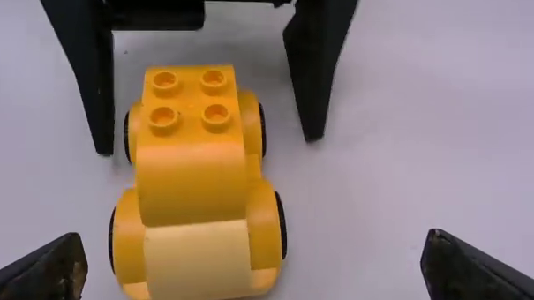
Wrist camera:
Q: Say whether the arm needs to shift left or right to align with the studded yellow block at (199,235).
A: Left.
